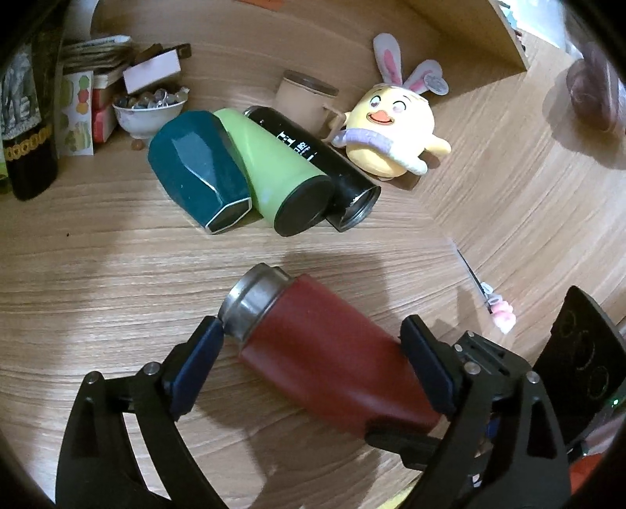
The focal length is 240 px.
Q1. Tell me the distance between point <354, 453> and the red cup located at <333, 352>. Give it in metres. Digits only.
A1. 0.087

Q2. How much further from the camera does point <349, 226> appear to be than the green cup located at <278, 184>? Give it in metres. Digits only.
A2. 0.090

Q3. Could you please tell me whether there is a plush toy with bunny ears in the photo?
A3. Yes, there is.

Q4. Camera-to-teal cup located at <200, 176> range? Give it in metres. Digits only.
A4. 0.152

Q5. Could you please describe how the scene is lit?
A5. The scene is brightly lit, with soft shadows falling on the wooden surface.

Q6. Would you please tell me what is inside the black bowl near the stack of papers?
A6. The bowl is actually white, and it holds a pile of small, roundish brown items.

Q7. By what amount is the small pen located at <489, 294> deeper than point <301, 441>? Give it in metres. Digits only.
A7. 0.201

